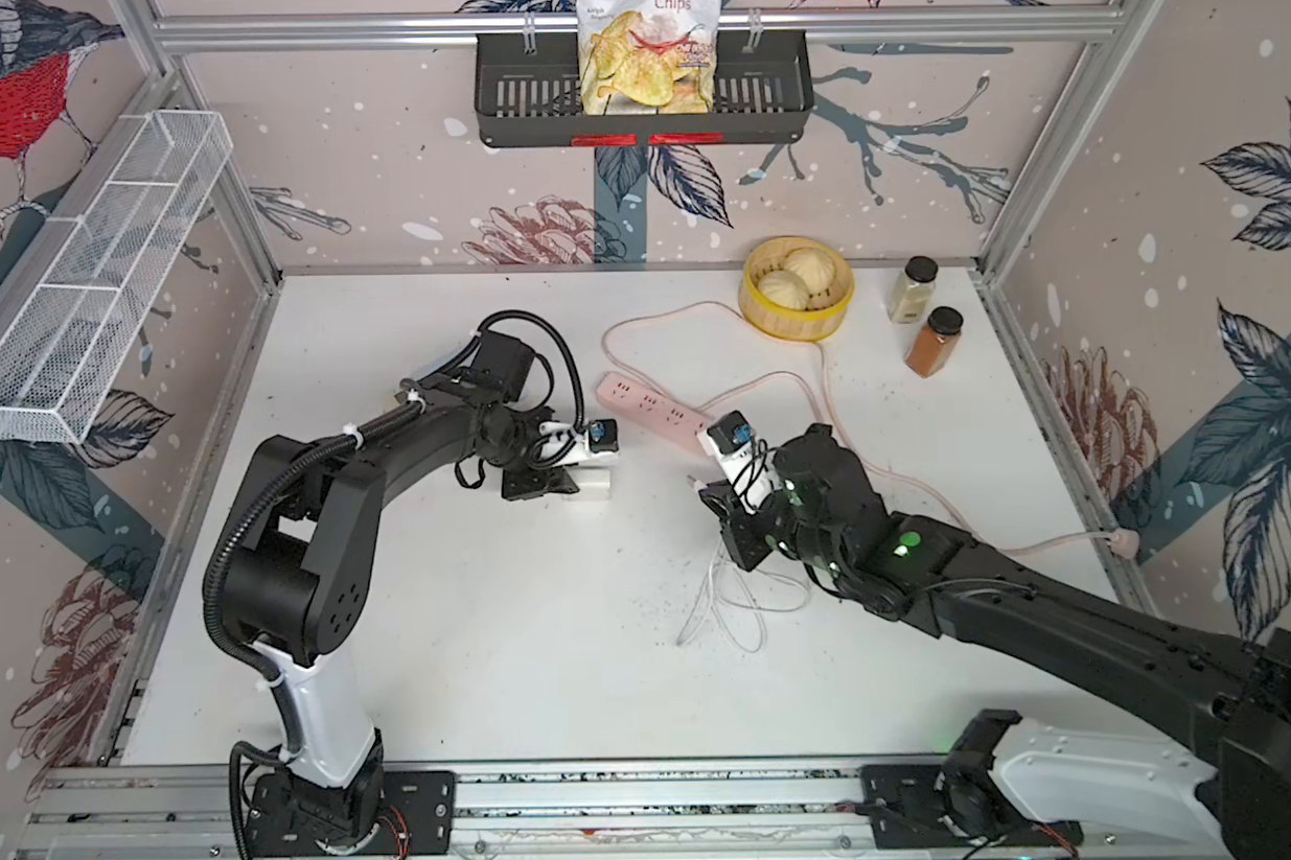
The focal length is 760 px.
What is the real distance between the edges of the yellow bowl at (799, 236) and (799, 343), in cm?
17.8
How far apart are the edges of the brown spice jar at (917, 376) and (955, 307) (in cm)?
11.0
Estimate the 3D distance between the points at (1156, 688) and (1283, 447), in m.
0.48
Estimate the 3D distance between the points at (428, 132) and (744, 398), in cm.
59.4
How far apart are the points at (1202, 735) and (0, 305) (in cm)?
97.0
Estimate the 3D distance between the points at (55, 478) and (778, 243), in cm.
99.3
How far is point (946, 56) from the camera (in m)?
1.03
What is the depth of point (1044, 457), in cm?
101.1
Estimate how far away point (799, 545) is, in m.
0.68
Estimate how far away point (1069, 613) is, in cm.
51.0
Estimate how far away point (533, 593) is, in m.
0.89
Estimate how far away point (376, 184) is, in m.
1.16
